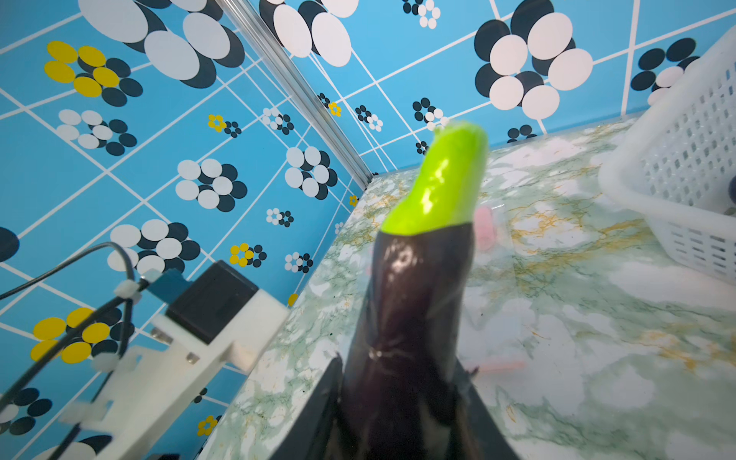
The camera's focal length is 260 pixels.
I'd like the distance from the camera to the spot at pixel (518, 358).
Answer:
25.3 centimetres
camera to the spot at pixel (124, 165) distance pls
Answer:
41.8 centimetres
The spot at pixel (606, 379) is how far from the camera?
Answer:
20.9 centimetres
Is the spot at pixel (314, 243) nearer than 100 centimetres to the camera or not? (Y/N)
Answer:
Y
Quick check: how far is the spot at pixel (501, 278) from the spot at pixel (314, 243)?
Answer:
46.8 centimetres
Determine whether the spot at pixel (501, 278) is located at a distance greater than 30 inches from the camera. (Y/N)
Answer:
N
